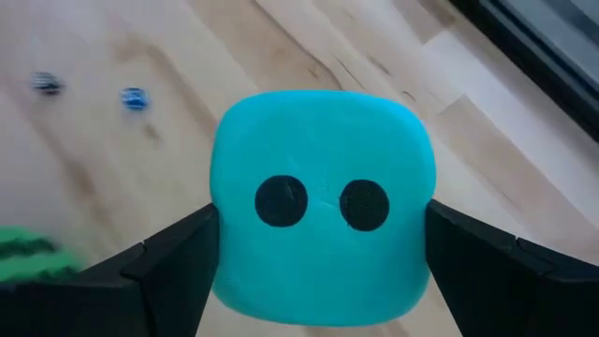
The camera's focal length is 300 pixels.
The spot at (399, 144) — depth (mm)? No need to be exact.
102
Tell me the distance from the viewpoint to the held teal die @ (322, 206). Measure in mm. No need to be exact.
100
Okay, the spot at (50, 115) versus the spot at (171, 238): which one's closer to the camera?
spot at (171, 238)
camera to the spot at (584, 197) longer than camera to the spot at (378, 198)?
Yes.
